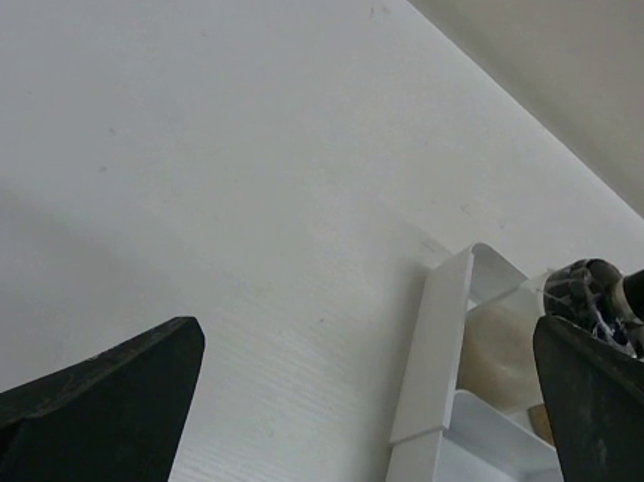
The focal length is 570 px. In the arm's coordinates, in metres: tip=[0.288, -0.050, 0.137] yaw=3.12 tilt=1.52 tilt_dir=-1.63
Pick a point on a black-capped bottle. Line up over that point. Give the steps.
Black-capped bottle: at (614, 305)
Spot straight below the gripper: (175, 450)
Error right in the image ≈ 0.148 m
Error up in the image ≈ 0.068 m
Image right, in the arm's axes = (cos(yaw), sin(yaw)) = (cos(3.12), sin(3.12)) = (-1.000, 0.022)
Image up, in the arm's axes = (-sin(yaw), cos(yaw)) = (-0.022, -1.000)
Move = error right × image right + error up × image up = 0.148 × (-1.000, 0.022) + 0.068 × (-0.022, -1.000) = (-0.149, -0.065) m
Goal = tip + move = (0.288, -0.050) + (-0.149, -0.065) = (0.139, -0.115) m
Distance to move = √((-0.149)² + (-0.065)²) = 0.163 m
Lined up to begin with (within 0.02 m)? 0.163 ≥ 0.02, so no
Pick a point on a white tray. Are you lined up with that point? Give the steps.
White tray: at (463, 459)
Spot straight below the gripper: (175, 450)
Error right in the image ≈ 0.159 m
Error up in the image ≈ 0.027 m
Image right, in the arm's axes = (cos(yaw), sin(yaw)) = (cos(3.12), sin(3.12)) = (-1.000, 0.022)
Image up, in the arm's axes = (-sin(yaw), cos(yaw)) = (-0.022, -1.000)
Move = error right × image right + error up × image up = 0.159 × (-1.000, 0.022) + 0.027 × (-0.022, -1.000) = (-0.160, -0.024) m
Goal = tip + move = (0.288, -0.050) + (-0.160, -0.024) = (0.128, -0.074) m
Distance to move = √((-0.160)² + (-0.024)²) = 0.162 m
Lined up (within 0.02 m)? 0.162 ≥ 0.02, so no
